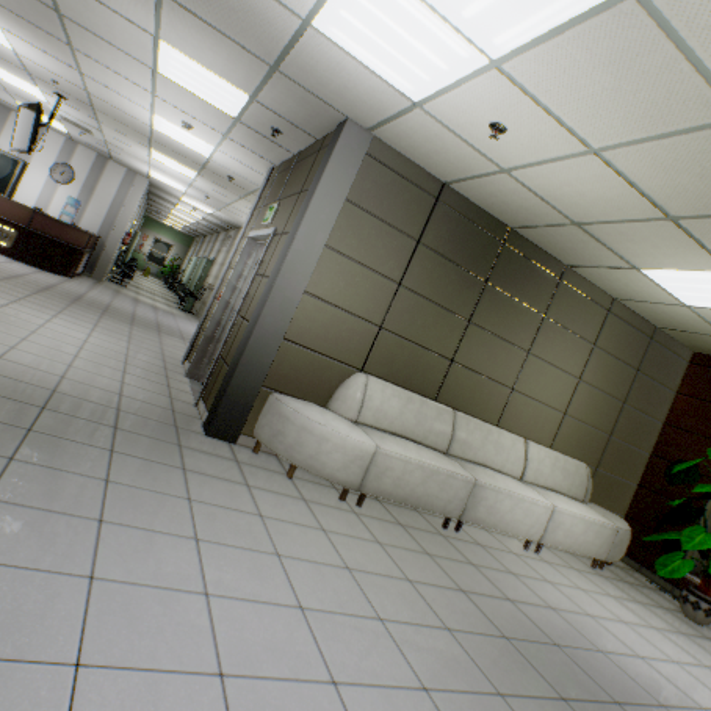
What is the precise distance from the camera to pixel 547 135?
138 inches

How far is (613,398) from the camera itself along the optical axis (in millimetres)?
6833

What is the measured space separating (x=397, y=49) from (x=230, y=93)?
279 cm

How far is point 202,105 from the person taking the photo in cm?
627

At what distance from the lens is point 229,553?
2.88m

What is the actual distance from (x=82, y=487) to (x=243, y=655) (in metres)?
1.42

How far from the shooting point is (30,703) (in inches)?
62.0

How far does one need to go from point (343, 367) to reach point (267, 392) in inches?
32.1

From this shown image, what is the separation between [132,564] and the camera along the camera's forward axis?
7.97 ft

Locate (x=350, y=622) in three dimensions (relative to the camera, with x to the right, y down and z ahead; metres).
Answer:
(-0.02, 1.40, 2.69)

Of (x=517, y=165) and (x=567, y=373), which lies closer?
(x=517, y=165)

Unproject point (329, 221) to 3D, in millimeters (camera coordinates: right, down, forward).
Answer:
(-236, -1306, 4831)

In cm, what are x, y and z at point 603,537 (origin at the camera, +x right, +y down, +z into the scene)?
(301, 219, 595)

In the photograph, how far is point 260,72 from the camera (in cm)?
461

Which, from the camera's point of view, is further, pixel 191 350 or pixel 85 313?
pixel 85 313

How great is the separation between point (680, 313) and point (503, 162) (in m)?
3.44

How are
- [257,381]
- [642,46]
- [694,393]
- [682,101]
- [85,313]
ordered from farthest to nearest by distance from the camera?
[85,313] > [694,393] > [257,381] > [682,101] > [642,46]

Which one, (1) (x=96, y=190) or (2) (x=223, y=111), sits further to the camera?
(1) (x=96, y=190)

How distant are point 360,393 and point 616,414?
408 centimetres

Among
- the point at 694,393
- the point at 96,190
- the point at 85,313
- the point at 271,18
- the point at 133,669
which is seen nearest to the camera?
the point at 133,669

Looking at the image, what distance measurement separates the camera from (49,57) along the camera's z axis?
7.17 m

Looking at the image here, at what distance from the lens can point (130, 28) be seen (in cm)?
497

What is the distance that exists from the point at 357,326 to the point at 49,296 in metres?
6.21
